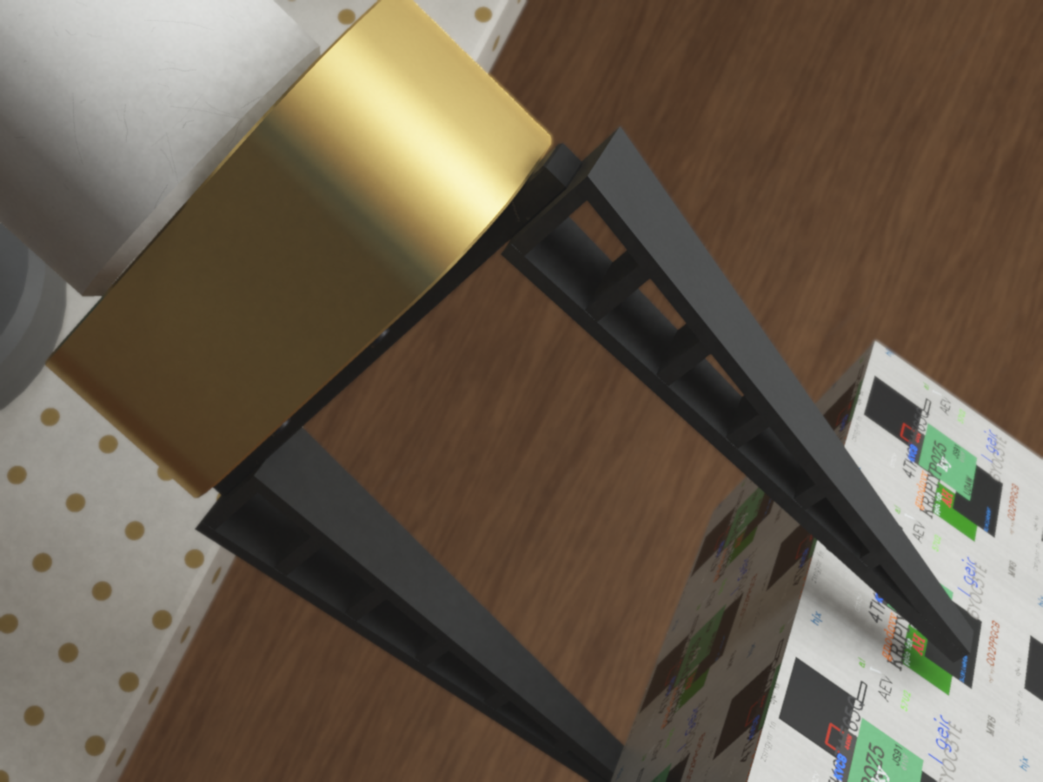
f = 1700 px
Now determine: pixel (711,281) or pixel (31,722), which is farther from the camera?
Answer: Pixel (31,722).
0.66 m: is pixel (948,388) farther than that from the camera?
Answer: Yes.
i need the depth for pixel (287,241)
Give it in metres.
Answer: 0.307 m.
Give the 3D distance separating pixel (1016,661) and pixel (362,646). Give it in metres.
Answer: 1.094 m.
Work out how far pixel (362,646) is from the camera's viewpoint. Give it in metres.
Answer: 1.423 m.
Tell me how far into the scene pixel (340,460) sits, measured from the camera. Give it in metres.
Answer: 1.470 m.
